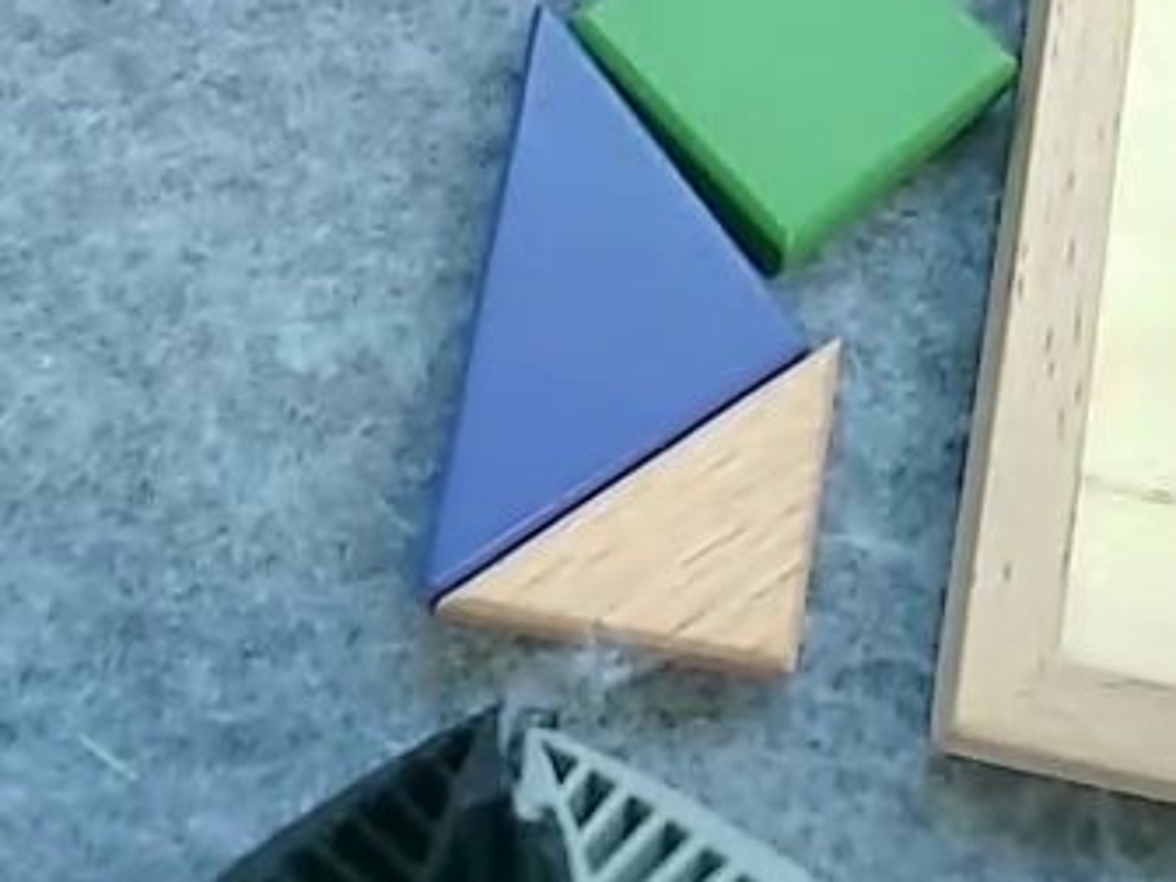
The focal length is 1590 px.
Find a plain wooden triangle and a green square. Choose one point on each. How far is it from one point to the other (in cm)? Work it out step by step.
Plain wooden triangle: at (680, 558), depth ≈ 14.6 cm
Green square: at (792, 54), depth ≈ 16.0 cm
Difference in the image plane ≈ 5.1 cm
Depth difference = 16.0 - 14.6 = 1.4 cm
Straight-line distance = √(difference in the image plane² + depth difference²) = √(5.1² + 1.4²) = 5.3 cm
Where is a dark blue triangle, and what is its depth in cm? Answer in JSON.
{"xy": [610, 309], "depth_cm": 15.2}
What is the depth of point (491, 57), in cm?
16.4
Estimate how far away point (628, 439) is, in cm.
14.9
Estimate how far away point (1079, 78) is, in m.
0.167
